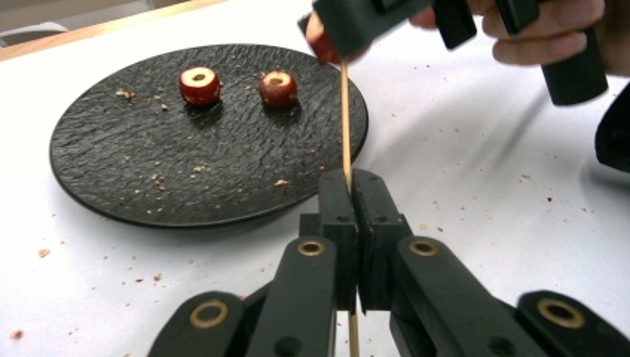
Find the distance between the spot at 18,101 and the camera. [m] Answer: 0.266 meters
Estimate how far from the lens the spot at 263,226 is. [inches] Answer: 7.3 inches
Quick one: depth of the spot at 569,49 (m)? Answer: 0.156 meters
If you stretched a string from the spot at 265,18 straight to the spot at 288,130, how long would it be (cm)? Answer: 24.6 centimeters
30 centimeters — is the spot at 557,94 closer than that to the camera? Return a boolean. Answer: True
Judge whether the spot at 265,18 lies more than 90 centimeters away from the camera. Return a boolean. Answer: False
